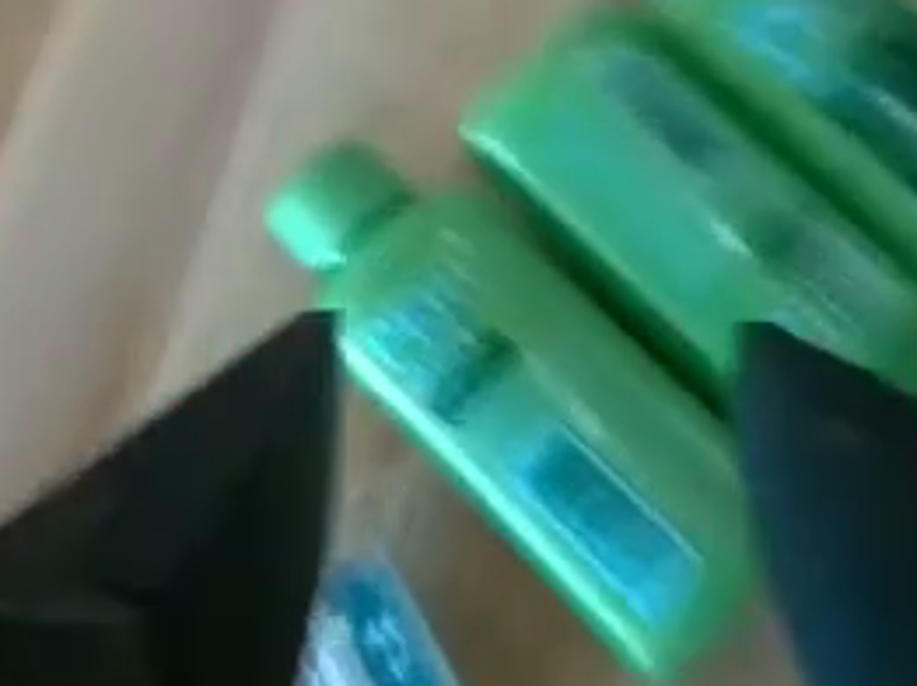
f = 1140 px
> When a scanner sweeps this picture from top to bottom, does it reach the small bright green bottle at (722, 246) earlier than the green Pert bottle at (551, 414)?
yes
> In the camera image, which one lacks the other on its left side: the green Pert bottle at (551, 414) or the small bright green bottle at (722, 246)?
the green Pert bottle
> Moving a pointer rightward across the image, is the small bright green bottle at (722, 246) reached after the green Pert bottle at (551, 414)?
yes
